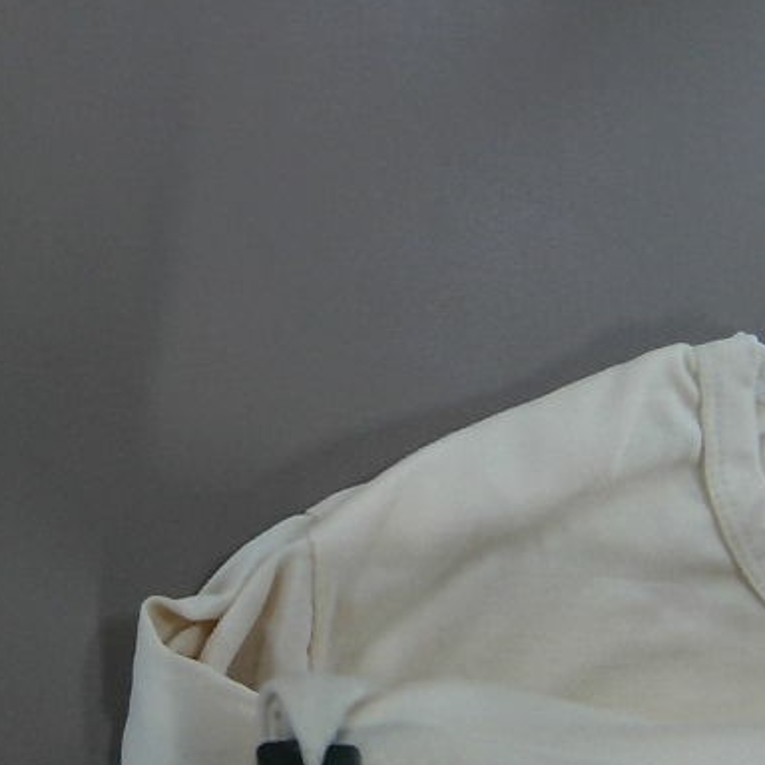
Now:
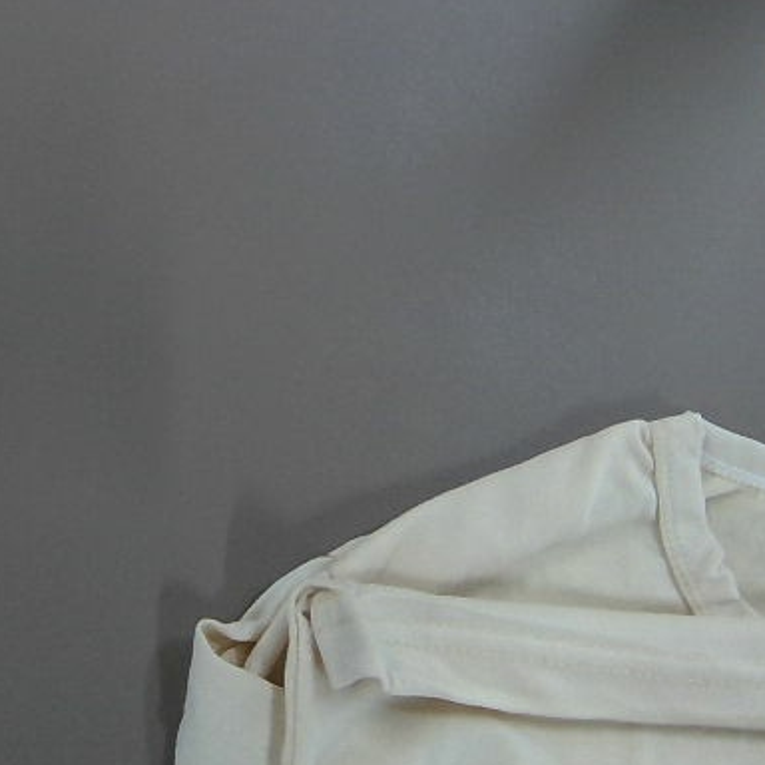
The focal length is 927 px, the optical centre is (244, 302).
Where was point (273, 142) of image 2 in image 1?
[240, 7]
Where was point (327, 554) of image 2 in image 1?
[306, 512]
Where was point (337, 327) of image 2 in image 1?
[318, 236]
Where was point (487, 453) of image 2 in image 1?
[499, 385]
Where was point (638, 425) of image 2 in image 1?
[681, 350]
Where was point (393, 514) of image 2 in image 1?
[386, 461]
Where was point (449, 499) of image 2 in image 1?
[453, 442]
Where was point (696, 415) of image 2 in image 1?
[750, 337]
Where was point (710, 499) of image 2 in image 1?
[764, 435]
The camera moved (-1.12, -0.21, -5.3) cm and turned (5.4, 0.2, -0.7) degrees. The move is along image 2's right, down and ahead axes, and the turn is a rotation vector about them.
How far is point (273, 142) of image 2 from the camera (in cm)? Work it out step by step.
Same point in image 1: (240, 7)
Lens distortion: small
Without the rotation = (240, 7) rotated by (-5.4, -0.2, 0.7) degrees = (240, 101)
Parallax in y = 101 - 142 = -41 px
Pixels from centre = 101 - 302 = -201 px
Depth = (focal length * move down - pixels from centre * move ahead) / parallax = (927 * (-0.21) - (-201) * (-5.3)) / (-41) = (-194.67 - 1065.3) / (-41) = -1259.97 / (-41) = 30.7 cm
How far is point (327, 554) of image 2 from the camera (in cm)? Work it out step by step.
Same point in image 1: (306, 512)
Lens distortion: small
Without the rotation = (306, 512) rotated by (-5.4, -0.2, 0.7) degrees = (301, 607)
Parallax in y = 607 - 554 = 53 px
Pixels from centre = 607 - 302 = 305 px
Depth = (focal length * move down - pixels from centre * move ahead) / parallax = (927 * (-0.21) - 305 * (-5.3)) / 53 = (-194.67 - (-1616.5)) / 53 = 1421.83 / 53 = 26.8 cm
